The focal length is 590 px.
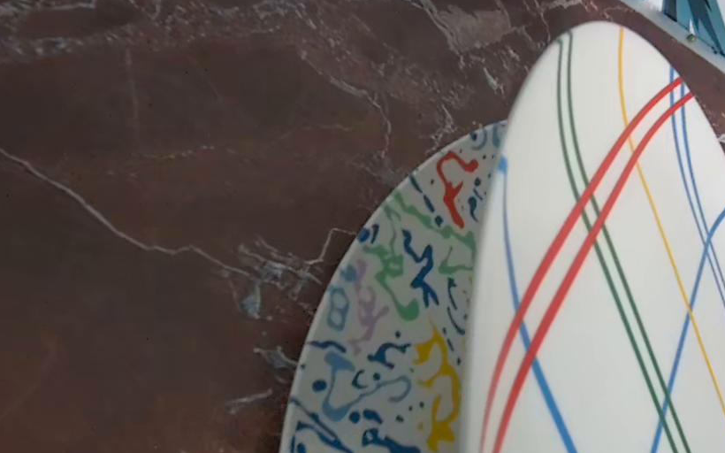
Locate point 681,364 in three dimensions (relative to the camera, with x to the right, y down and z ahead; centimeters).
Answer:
(8.9, 3.6, 15.0)

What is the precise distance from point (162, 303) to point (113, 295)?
1.2cm

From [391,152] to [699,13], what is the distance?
0.221 m

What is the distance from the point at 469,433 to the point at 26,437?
0.430ft

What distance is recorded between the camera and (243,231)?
0.636ft

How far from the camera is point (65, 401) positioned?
17.0 centimetres

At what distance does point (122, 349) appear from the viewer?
17.6cm

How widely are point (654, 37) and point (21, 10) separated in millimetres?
260

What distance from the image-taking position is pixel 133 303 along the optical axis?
180mm

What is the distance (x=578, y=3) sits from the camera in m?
0.269

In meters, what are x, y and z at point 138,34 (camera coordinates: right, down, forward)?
(-0.065, -0.055, 0.202)

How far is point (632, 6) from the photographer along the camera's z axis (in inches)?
11.46

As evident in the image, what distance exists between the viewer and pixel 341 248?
20.1 centimetres

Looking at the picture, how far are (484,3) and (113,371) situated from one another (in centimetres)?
18.7

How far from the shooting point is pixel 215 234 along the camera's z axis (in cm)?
19.1

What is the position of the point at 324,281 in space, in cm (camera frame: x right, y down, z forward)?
(-1.0, 1.7, 19.6)

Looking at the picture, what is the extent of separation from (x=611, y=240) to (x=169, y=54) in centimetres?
14.6

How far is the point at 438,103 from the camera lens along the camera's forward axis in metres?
0.229
